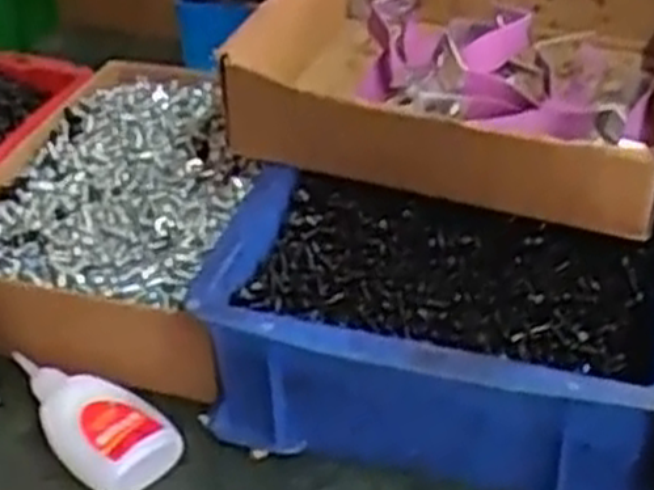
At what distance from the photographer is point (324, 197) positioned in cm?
52.7

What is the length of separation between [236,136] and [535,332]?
17.4cm

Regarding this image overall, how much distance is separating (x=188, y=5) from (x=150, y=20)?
0.683 feet

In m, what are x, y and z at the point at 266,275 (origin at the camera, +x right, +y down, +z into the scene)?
(-0.028, 0.014, 0.487)

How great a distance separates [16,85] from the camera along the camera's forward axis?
2.129 feet

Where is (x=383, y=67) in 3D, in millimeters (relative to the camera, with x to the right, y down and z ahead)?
(31, -98, 582)

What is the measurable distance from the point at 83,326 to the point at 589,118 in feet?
0.875

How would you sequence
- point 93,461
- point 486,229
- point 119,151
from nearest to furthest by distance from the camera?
point 93,461, point 486,229, point 119,151

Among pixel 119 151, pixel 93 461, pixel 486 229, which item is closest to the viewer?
pixel 93 461

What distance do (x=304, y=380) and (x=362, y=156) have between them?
0.398ft

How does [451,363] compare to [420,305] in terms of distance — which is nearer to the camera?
[451,363]

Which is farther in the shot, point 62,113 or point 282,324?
point 62,113

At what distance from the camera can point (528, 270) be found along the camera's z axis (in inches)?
19.92

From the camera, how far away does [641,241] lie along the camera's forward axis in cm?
48.9

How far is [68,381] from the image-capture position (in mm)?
491

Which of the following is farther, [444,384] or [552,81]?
[552,81]

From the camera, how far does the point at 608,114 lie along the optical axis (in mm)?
518

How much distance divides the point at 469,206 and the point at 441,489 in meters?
0.136

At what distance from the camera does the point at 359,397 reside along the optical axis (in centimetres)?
44.3

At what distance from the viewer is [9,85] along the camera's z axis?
64.9 centimetres

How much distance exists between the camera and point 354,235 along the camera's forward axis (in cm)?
52.8

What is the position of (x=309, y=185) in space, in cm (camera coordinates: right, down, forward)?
(-0.8, -3.0, 52.6)

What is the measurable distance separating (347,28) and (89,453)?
0.937 ft
